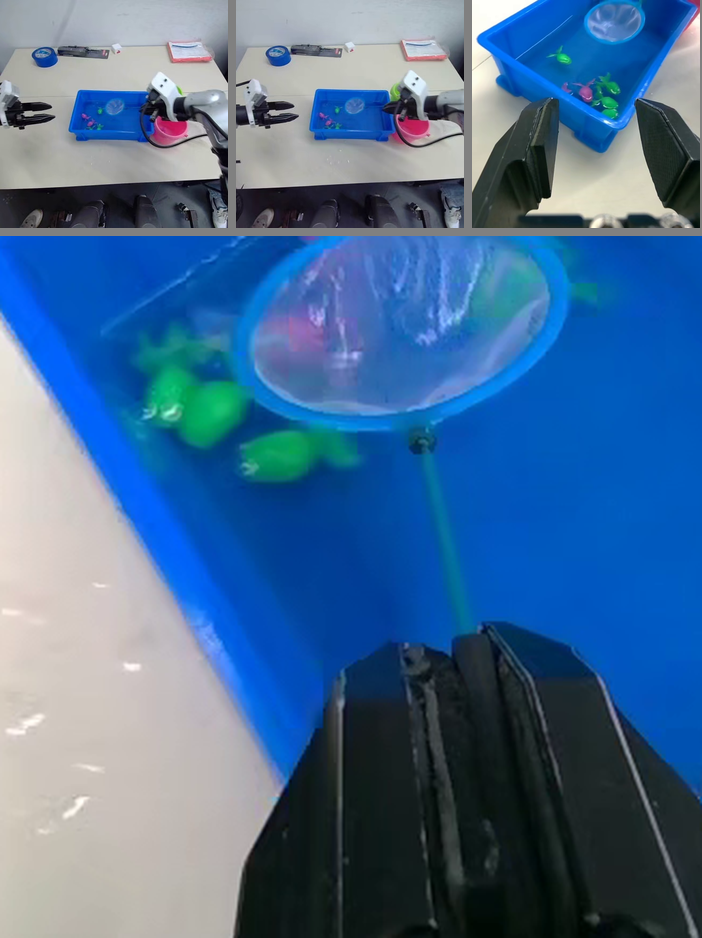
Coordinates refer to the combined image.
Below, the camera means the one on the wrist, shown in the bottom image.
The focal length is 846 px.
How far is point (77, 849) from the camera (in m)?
0.261
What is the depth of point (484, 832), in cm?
6.5
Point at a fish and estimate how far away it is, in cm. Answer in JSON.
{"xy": [204, 408], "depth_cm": 25.4}
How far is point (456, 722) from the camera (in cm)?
7.5
